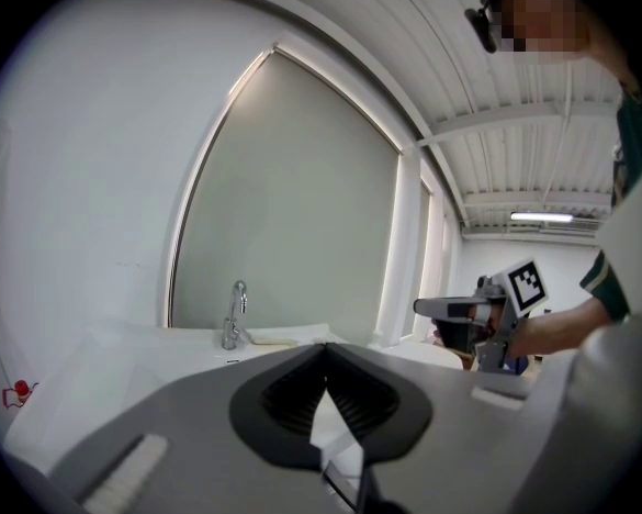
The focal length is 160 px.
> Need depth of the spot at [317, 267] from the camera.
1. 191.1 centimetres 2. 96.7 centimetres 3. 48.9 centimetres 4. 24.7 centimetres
2
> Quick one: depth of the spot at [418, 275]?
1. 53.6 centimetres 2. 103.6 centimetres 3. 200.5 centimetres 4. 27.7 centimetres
3
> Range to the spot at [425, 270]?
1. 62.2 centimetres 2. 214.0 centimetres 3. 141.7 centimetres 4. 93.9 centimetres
2
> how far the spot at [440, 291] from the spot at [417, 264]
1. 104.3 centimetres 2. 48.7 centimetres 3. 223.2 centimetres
1
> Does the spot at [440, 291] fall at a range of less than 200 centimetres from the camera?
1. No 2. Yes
1
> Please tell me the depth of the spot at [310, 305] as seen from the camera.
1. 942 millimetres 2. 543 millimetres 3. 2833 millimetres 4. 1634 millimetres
1
